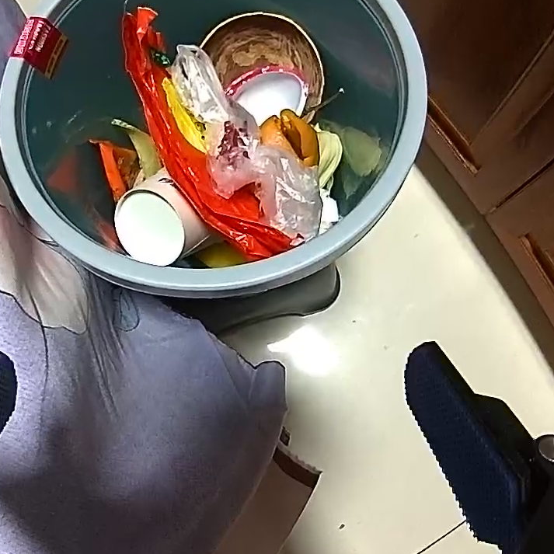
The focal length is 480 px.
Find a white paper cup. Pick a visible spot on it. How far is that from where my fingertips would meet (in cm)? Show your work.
Where the fingertips would meet: pixel (215, 351), depth ≈ 12.9 cm
White paper cup: pixel (152, 227), depth ≈ 29.8 cm
Ahead = object depth − fingertip depth = 29.8 − 12.9 = 16.9 cm
Right of the fingertips ≈ -3.8 cm
Down from the fingertips ≈ -3.2 cm
Distance = √(ahead² + right² + down²) = √(16.9² + (-3.8)² + (-3.2)²) = 17.6 cm
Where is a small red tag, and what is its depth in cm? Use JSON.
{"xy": [38, 48], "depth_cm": 26.5}
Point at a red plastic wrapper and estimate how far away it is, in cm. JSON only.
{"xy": [186, 176], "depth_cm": 28.6}
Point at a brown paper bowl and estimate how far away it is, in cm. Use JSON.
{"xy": [263, 54], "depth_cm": 36.0}
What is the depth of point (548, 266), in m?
0.453
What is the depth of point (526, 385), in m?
0.539
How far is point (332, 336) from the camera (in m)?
0.606
